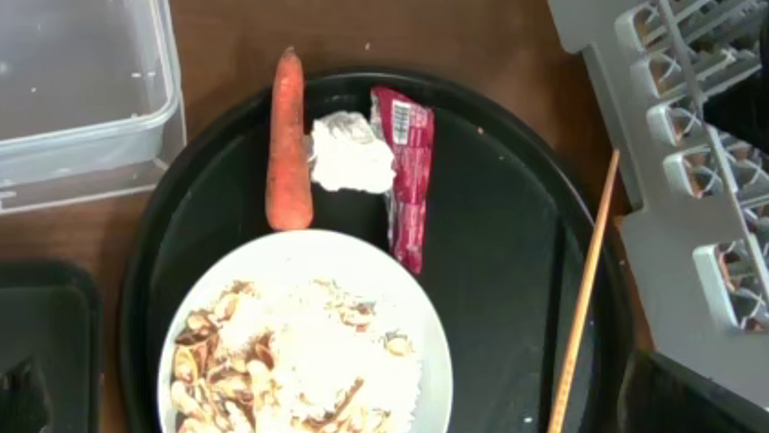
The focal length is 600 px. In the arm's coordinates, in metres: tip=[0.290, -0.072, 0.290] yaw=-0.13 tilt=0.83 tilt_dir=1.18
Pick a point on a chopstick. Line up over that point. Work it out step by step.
Chopstick: pixel (612, 174)
Going straight down, the gripper lands at: (209, 384)
Gap right in the image ≈ 0.309 m
Gap up in the image ≈ 0.163 m
Image right, in the arm's axes = (cos(yaw), sin(yaw)) = (cos(-0.13), sin(-0.13)) = (0.992, -0.130)
Image up, in the arm's axes = (-sin(yaw), cos(yaw)) = (0.130, 0.992)
Move = gap right · image right + gap up · image up = 0.309 · (0.992, -0.130) + 0.163 · (0.130, 0.992) = (0.328, 0.122) m
Target = tip + move = (0.290, -0.072) + (0.328, 0.122) = (0.618, 0.050) m
Distance to move = √(0.328² + 0.122²) = 0.350 m
Lined up before moving (within 0.02 m)? 0.350 ≥ 0.02, so no
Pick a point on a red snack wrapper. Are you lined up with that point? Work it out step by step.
Red snack wrapper: pixel (400, 119)
Going straight down, the gripper lands at: (209, 384)
Gap right in the image ≈ 0.126 m
Gap up in the image ≈ 0.190 m
Image right, in the arm's axes = (cos(yaw), sin(yaw)) = (cos(-0.13), sin(-0.13)) = (0.992, -0.130)
Image up, in the arm's axes = (-sin(yaw), cos(yaw)) = (0.130, 0.992)
Move = gap right · image right + gap up · image up = 0.126 · (0.992, -0.130) + 0.190 · (0.130, 0.992) = (0.150, 0.172) m
Target = tip + move = (0.290, -0.072) + (0.150, 0.172) = (0.440, 0.100) m
Distance to move = √(0.150² + 0.172²) = 0.228 m
Lined up (within 0.02 m)? 0.228 ≥ 0.02, so no
